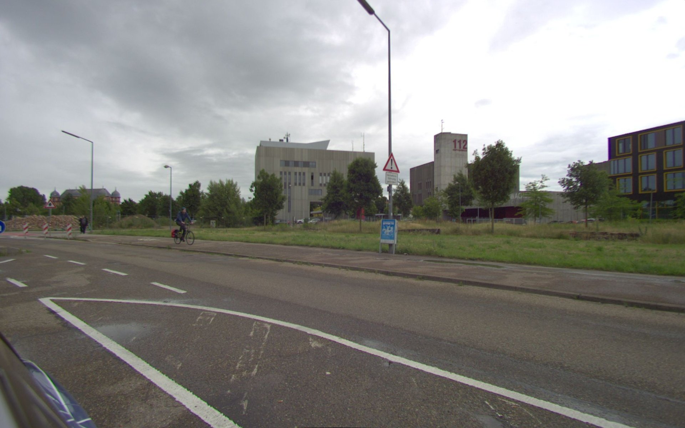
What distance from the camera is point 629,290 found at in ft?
19.9

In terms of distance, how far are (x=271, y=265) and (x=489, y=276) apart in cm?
614

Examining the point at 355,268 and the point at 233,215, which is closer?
the point at 355,268

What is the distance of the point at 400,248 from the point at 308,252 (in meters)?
3.71

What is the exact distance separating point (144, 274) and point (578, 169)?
36943 millimetres

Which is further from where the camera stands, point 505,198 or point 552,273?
point 505,198

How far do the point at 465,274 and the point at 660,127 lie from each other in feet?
228

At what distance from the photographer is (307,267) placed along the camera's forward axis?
10366mm

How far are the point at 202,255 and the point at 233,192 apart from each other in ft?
176

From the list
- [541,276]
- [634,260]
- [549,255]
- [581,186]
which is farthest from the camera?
[581,186]

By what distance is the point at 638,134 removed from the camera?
195 feet

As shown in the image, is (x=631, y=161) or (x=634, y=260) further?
(x=631, y=161)

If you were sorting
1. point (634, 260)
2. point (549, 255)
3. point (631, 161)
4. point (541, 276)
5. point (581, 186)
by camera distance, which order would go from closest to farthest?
point (541, 276) → point (634, 260) → point (549, 255) → point (581, 186) → point (631, 161)

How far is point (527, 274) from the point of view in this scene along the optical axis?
7.88 m

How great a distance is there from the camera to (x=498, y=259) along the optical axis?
1074 cm

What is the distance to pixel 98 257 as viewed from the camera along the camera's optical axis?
1436 centimetres

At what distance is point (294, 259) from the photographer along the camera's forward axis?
1204 cm

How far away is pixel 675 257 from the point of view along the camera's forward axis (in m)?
10.3

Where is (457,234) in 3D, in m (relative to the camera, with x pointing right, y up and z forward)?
(8.98, -1.55, 26.60)

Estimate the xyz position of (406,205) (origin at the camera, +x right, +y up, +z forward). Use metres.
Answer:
(11.33, 1.15, 57.94)

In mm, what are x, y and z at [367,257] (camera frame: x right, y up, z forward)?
(1053, -1498, 12290)

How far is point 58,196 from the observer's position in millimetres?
29416

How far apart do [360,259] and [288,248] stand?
588 cm
